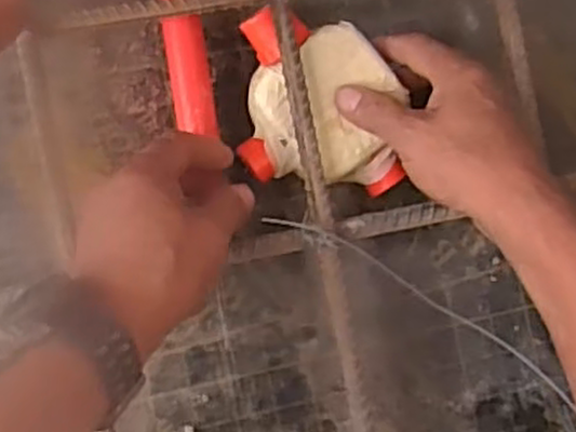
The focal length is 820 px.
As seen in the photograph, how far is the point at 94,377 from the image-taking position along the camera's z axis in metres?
0.360

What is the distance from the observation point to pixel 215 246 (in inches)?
16.40

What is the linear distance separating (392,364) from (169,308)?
221mm

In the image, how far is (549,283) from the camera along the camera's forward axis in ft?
1.313

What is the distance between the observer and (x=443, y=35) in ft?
1.826

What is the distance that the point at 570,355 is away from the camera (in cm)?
39.3

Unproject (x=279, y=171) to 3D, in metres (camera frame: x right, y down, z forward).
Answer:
(-0.006, -0.029, 0.507)

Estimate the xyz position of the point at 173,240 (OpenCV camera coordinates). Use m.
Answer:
(-0.056, 0.011, 0.400)

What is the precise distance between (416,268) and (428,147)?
14.0 cm

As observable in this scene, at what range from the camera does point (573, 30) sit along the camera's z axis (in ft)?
1.829

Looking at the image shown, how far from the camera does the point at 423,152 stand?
44.2cm

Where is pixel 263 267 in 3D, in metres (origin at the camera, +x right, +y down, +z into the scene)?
(-0.017, 0.033, 0.549)

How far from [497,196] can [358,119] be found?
10.3cm

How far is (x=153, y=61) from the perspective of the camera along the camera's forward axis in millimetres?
527

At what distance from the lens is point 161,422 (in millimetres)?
538

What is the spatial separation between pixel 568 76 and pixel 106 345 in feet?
1.245
